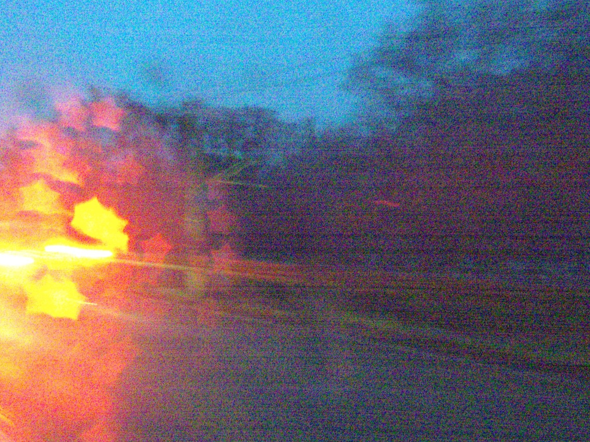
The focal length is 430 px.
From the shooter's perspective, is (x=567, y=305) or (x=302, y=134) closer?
(x=567, y=305)

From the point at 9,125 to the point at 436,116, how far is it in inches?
2199

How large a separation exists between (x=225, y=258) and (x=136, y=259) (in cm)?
194

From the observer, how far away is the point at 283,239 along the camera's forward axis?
1444 inches

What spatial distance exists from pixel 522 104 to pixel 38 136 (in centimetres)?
4975

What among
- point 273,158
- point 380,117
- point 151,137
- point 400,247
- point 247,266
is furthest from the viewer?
point 273,158

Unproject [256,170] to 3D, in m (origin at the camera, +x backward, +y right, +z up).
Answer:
(-58.15, -5.30, 6.58)

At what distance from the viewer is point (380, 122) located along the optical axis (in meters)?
35.0

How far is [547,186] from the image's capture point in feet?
99.1

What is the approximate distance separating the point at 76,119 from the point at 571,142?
148 feet

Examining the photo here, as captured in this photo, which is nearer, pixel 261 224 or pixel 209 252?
pixel 209 252

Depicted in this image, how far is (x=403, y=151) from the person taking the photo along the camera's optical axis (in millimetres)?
31437

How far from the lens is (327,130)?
5597cm

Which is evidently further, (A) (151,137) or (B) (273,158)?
(B) (273,158)

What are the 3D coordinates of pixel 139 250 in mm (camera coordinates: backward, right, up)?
(-5880, -2180, -411)

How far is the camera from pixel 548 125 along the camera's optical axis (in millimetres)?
18809

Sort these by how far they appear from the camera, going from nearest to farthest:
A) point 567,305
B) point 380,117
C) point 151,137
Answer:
point 567,305, point 380,117, point 151,137

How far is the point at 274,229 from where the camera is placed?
3587 cm

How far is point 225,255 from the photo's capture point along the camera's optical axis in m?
7.49

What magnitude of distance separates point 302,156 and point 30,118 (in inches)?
1345

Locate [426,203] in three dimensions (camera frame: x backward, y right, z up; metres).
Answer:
(-27.26, 7.80, 1.07)

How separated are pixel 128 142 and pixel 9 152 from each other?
23.4m

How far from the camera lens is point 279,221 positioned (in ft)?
114
